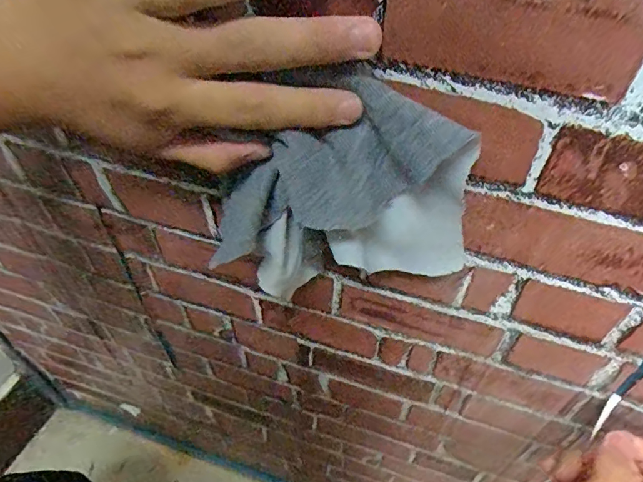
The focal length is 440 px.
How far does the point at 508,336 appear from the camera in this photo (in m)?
0.28

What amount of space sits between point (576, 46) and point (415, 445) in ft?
1.33

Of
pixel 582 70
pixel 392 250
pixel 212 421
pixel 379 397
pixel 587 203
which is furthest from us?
pixel 212 421

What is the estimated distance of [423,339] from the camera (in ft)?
1.04

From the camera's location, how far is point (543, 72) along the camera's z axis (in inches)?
6.48

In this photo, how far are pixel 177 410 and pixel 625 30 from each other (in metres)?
0.66

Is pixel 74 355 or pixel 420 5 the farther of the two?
pixel 74 355

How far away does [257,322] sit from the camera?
383mm

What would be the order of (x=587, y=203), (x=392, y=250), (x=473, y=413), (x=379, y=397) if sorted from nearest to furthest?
(x=587, y=203)
(x=392, y=250)
(x=473, y=413)
(x=379, y=397)

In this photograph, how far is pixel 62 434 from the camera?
78.7 cm

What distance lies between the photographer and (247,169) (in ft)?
0.76

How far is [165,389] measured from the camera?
0.59m

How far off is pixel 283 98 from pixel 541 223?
138 millimetres

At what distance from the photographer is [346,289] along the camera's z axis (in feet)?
1.00

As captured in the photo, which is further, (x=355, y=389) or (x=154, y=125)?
(x=355, y=389)

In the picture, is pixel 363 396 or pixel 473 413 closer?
pixel 473 413

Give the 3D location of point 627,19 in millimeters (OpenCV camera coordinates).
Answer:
(105, -76, 142)

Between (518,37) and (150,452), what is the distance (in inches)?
32.38

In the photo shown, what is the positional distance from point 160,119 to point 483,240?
6.64 inches

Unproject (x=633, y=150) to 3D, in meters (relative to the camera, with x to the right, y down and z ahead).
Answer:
(0.129, -0.038, 0.171)

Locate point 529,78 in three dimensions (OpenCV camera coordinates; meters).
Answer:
(0.083, -0.065, 0.168)

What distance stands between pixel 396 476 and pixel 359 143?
465 mm

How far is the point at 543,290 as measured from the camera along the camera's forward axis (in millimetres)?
242
